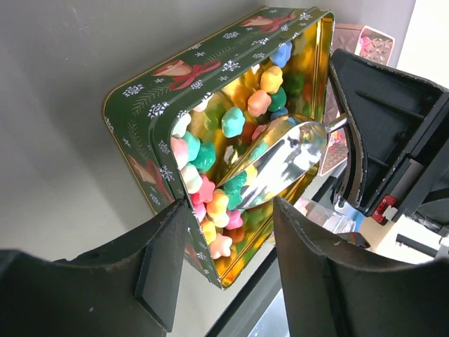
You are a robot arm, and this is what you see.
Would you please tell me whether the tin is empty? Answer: No, the tin has colourful pieces in it.
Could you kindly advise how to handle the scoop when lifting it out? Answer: Grip the handle and keep it level.
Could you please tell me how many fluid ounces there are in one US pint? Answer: There are 16 US fluid ounces in one US pint.
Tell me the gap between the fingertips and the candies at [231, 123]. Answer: Around 7.7 centimeters.
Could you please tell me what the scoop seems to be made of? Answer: Shiny metal
